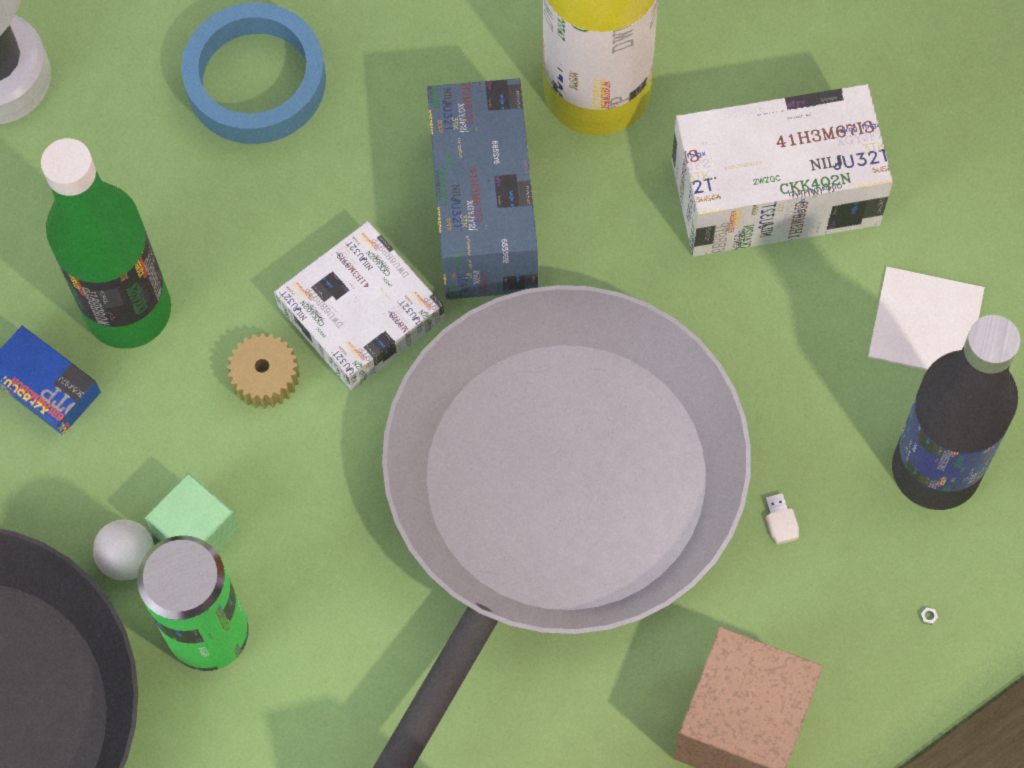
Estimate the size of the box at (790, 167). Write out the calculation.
True size ~ 14.2 cm
Opposite edges: (677, 187), (884, 152)
Size in the image = sqrt((884 - 677)**2 + (187 - 152)**2) = 210 px
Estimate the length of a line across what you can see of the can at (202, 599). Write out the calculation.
True size ~ 5.1 cm
Opposite edges: (154, 620), (232, 586)
Size in the image = sqrt((232 - 154)**2 + (620 - 586)**2) = 85 px
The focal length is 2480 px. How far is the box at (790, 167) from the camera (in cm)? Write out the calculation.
Distance from the camera = focal length * true size / size in the image = 2480 * 14.2 / 210 = 167.7 cm
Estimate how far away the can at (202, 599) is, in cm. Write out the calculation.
Distance from the camera = focal length * true size / size in the image = 2480 * 5.1 / 85 = 148.8 cm
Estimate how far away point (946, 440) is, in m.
1.53
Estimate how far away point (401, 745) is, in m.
1.53
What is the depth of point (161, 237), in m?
1.73
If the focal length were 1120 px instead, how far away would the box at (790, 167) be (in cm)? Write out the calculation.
Distance from the camera = focal length * true size / size in the image = 1120 * 14.2 / 210 = 75.7 cm
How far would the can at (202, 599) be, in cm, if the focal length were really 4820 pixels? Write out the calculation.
Distance from the camera = focal length * true size / size in the image = 4820 * 5.1 / 85 = 289.2 cm
